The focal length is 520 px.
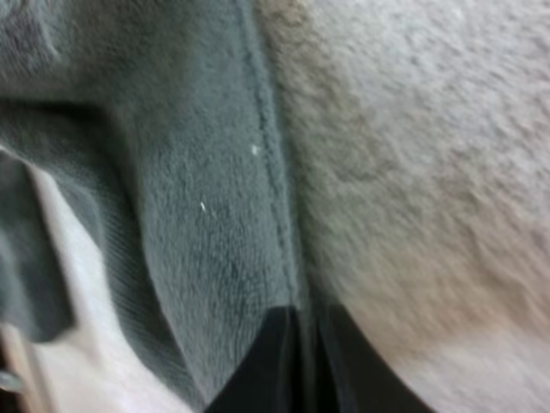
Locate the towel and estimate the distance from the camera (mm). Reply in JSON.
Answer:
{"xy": [197, 214], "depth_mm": 149}

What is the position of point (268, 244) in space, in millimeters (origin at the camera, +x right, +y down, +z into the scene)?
(-3, 8, 134)

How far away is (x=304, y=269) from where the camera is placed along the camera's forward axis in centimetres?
13.7

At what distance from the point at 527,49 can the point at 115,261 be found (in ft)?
0.460

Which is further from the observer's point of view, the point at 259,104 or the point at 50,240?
the point at 50,240

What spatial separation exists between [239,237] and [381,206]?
0.128ft

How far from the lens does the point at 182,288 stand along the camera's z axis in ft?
0.527

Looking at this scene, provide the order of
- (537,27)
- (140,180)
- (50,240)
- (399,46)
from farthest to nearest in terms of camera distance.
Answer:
(50,240) > (140,180) > (399,46) > (537,27)

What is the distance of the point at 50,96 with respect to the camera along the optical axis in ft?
0.545

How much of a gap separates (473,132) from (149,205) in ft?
0.326

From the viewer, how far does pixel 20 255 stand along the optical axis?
14.75 inches

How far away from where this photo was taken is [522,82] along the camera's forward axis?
4.13 inches

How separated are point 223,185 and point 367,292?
0.052m

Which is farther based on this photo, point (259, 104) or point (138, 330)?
point (138, 330)

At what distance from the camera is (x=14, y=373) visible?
584mm

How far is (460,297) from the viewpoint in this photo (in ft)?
0.429

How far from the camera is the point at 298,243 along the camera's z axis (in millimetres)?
135

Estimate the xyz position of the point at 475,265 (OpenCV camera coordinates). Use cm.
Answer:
(4.6, 1.2, 12.5)
